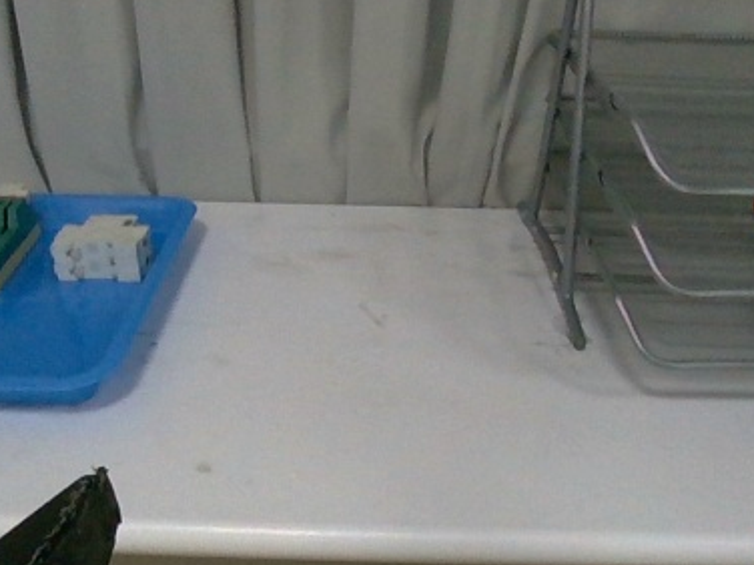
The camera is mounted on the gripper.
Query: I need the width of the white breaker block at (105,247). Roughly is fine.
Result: My estimate is 8 cm.
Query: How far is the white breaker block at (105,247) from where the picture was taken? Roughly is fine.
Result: That's 68 cm.
